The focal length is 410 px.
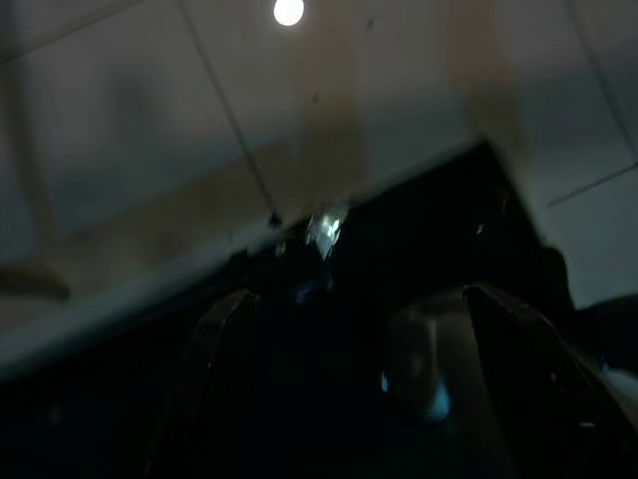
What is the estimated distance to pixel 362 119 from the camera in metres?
0.612

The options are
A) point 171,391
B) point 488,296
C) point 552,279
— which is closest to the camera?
point 171,391

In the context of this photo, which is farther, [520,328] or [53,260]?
[53,260]

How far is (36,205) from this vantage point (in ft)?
2.021

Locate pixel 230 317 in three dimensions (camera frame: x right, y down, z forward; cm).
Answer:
(-2.0, 1.7, 9.0)

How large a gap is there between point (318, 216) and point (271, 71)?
245mm

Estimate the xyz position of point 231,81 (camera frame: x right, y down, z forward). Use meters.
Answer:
(-0.138, -0.242, 0.619)

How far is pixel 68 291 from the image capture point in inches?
24.16

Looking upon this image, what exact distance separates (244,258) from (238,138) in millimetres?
185

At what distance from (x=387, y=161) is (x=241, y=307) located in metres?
0.540

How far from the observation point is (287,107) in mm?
617

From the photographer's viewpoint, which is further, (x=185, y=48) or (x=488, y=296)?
(x=185, y=48)

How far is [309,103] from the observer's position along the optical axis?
0.615m

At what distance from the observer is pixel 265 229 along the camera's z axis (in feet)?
2.002

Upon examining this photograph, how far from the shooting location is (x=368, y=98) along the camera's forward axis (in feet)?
2.005

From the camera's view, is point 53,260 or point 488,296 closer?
point 488,296

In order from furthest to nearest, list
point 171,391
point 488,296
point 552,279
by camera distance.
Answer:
point 552,279, point 488,296, point 171,391

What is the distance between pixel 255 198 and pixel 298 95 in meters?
0.169

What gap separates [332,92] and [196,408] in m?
0.600

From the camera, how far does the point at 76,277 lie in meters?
0.614

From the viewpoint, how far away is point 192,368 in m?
0.076

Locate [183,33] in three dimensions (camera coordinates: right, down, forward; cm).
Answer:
(-21.3, -31.7, 62.1)

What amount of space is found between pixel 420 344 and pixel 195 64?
0.532m
